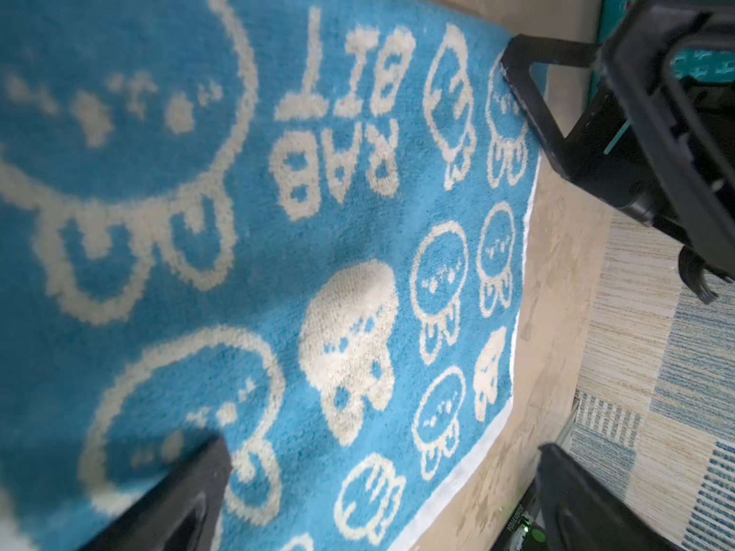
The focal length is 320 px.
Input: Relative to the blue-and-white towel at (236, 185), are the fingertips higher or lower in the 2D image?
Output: Lower
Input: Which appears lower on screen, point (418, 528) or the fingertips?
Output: Point (418, 528)
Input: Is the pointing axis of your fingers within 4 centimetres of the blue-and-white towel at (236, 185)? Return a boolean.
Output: False
